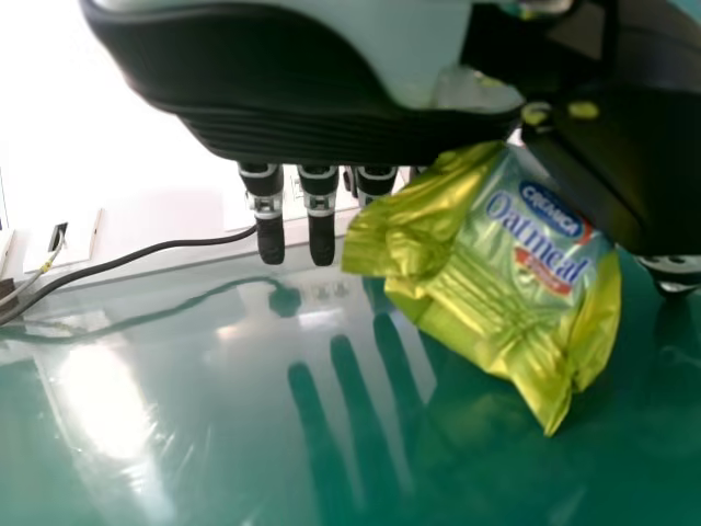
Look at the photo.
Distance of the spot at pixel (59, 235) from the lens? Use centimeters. 42.8 centimeters
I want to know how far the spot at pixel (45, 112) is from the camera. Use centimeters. 44.6 centimeters
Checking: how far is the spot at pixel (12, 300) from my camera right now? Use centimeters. 32.1 centimeters
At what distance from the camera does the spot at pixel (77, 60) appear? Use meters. 0.446 meters
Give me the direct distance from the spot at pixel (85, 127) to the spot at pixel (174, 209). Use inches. 7.0 inches
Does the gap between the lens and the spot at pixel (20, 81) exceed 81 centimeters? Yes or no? No
